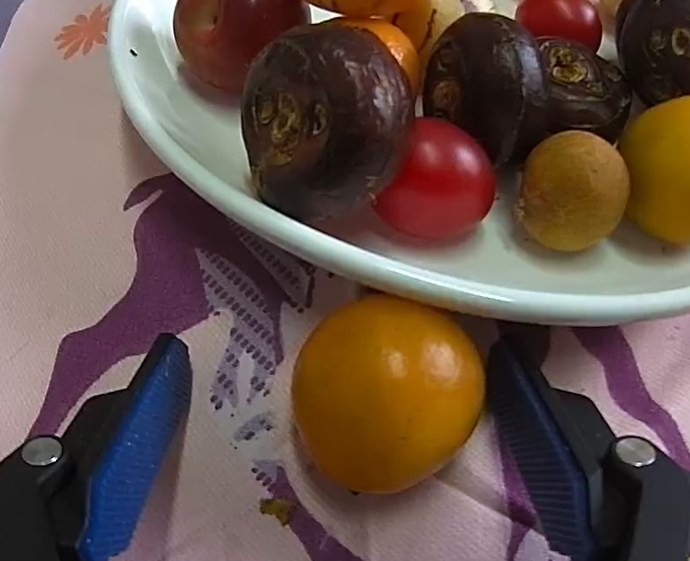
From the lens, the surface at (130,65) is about 5.2 inches away.
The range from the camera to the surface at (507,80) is 4.6 inches.
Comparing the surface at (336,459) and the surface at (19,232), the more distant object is the surface at (19,232).
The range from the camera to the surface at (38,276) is 5.5 inches.
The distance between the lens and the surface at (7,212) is 5.9 inches.
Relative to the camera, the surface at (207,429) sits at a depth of 4.7 inches.
